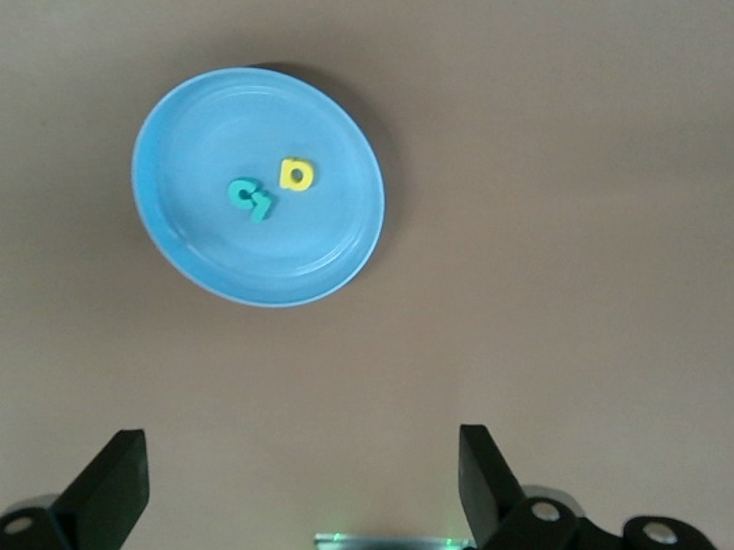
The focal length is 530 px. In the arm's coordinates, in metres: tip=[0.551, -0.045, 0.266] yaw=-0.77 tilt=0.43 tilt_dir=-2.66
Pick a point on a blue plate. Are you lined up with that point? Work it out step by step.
Blue plate: at (228, 124)
Going straight down, the gripper lands at: (373, 161)
Gap right in the picture ≈ -0.112 m
Gap up in the picture ≈ 0.019 m
Picture right, in the arm's axes = (cos(yaw), sin(yaw)) = (cos(-0.77), sin(-0.77)) = (0.718, -0.696)
Picture up, in the arm's axes = (-sin(yaw), cos(yaw)) = (0.696, 0.718)
Move = gap right * picture right + gap up * picture up = -0.112 * (0.718, -0.696) + 0.019 * (0.696, 0.718) = (-0.067, 0.092) m
Goal = tip + move = (0.551, -0.045) + (-0.067, 0.092) = (0.484, 0.047) m
Distance to move = sqrt((-0.067)^2 + 0.092^2) = 0.114 m
Lined up (within 0.02 m)? 0.114 >= 0.02, so no
